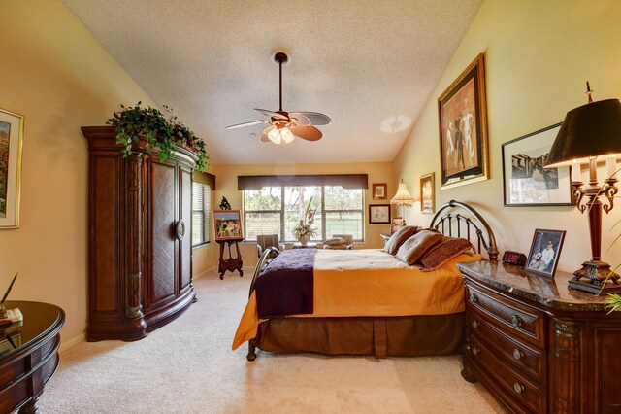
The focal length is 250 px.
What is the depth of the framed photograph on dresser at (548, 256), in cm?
165.0
